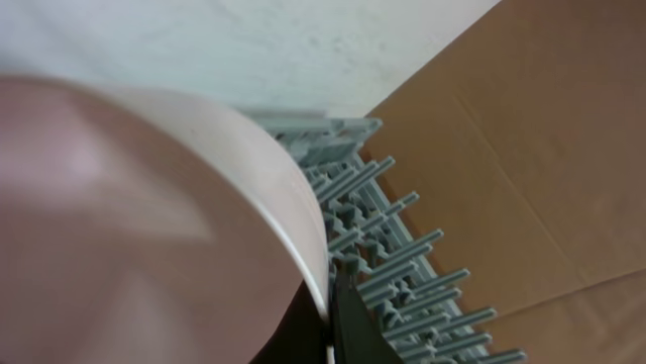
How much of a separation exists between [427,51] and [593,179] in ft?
0.970

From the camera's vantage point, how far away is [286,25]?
0.954 feet

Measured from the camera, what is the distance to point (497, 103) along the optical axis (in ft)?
1.639

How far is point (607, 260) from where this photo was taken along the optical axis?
439mm

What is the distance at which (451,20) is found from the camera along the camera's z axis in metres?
0.470

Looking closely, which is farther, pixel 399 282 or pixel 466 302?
pixel 466 302

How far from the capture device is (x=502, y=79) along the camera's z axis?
496 millimetres

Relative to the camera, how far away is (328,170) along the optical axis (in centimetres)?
43.0

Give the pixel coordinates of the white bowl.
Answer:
[151, 222]

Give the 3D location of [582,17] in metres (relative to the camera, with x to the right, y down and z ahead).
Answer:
(0.362, -0.224, 0.446)

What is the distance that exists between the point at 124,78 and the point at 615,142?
0.568 meters

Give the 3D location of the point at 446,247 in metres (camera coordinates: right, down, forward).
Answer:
(0.212, 0.112, 0.548)

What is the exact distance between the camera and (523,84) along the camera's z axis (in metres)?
0.480

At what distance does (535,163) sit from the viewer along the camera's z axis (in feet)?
1.559

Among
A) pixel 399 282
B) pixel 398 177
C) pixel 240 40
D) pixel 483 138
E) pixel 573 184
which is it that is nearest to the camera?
pixel 240 40

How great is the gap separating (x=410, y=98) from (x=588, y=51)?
0.248 m

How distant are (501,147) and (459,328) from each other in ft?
0.892

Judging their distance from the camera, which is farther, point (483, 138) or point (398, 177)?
point (398, 177)
